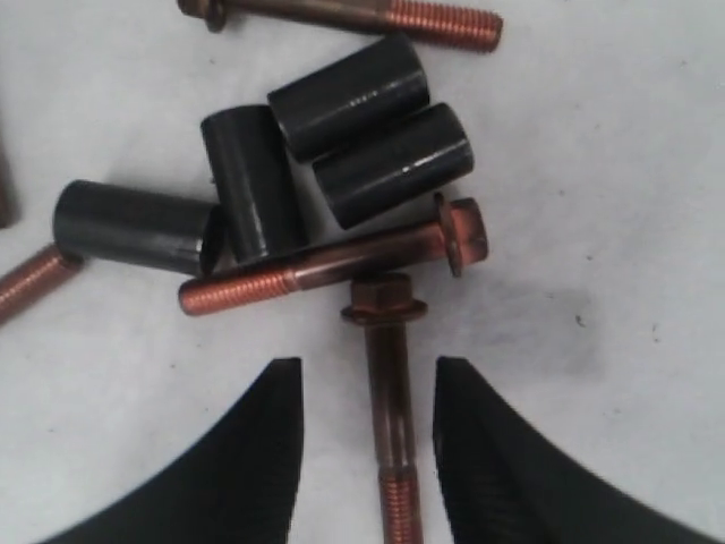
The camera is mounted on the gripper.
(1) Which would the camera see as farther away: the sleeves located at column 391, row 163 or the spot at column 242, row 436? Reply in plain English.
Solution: That's the sleeves located at column 391, row 163.
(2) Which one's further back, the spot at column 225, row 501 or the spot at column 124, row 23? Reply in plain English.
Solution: It's the spot at column 124, row 23.
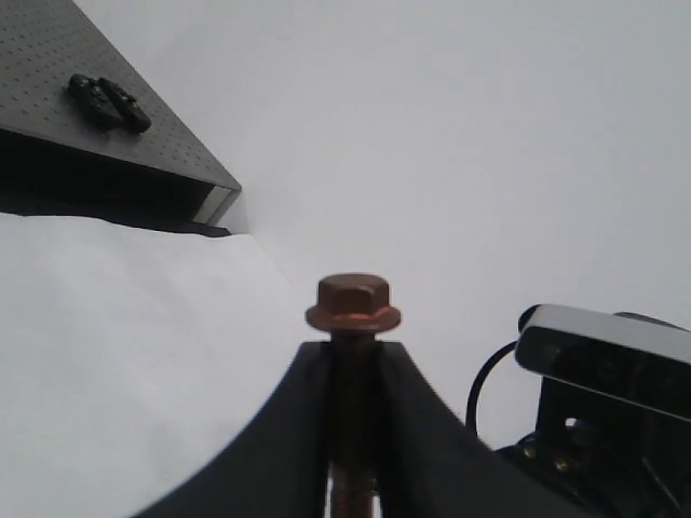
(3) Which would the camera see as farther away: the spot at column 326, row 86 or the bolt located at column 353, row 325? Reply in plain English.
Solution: That's the spot at column 326, row 86.
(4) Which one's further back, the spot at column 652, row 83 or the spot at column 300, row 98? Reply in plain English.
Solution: It's the spot at column 300, row 98.
